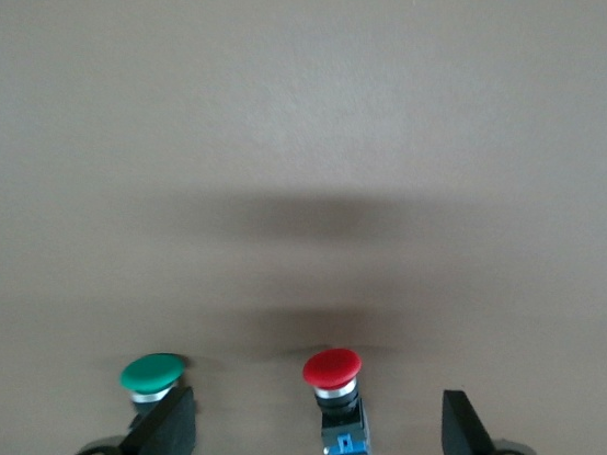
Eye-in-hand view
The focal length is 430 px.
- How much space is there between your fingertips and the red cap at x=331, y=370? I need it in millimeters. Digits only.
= 111
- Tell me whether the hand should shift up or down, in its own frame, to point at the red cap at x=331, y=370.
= down
